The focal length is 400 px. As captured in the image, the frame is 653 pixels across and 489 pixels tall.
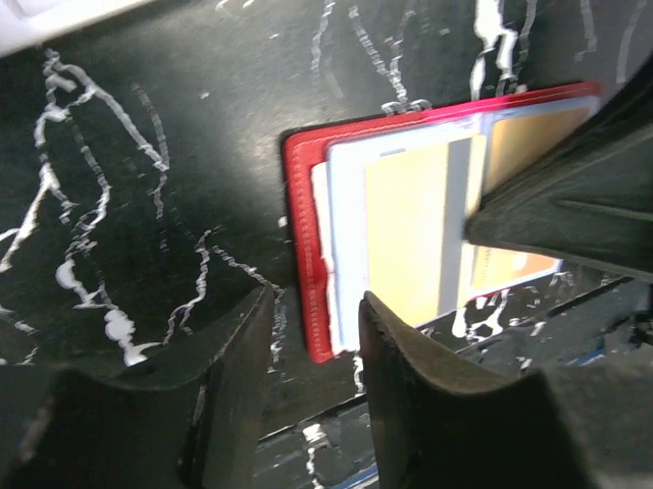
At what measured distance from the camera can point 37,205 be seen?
11.7 centimetres

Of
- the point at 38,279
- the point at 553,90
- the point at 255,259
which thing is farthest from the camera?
the point at 553,90

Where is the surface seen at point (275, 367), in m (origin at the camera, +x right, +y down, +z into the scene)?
(-0.020, 0.055, 0.183)

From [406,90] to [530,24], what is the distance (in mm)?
62

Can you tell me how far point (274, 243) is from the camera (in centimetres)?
15.5

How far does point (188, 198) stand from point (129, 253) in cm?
2.7

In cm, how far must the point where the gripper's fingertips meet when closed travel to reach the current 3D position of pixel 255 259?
2.7

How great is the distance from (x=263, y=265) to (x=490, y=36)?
0.416ft

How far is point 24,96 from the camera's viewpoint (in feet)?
0.345

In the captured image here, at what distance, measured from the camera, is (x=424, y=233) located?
0.563 ft

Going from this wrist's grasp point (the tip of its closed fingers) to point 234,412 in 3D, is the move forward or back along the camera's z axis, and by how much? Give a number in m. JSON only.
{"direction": "back", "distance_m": 0.061}

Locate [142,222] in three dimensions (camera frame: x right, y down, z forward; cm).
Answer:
(-5.8, -0.8, 13.1)

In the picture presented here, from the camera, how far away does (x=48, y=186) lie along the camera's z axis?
4.56 inches

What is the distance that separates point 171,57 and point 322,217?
72 mm

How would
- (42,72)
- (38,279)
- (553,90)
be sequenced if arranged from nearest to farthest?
1. (42,72)
2. (38,279)
3. (553,90)

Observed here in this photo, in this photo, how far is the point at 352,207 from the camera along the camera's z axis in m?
0.151

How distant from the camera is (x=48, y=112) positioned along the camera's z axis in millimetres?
108

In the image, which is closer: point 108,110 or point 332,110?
point 108,110

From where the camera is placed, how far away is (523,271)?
21.9 cm

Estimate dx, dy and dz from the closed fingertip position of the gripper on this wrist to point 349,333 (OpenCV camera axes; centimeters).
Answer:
(1.5, 2.0, 3.1)

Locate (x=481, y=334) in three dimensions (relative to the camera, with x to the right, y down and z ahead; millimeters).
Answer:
(98, 53, 241)

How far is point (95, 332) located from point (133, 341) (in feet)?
0.044

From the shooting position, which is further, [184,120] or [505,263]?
[505,263]

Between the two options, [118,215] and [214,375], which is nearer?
[214,375]

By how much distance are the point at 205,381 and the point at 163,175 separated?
8.1cm

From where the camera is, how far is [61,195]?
0.388 feet

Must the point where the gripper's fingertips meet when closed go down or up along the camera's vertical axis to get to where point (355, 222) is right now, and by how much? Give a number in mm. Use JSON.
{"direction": "up", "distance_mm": 28}
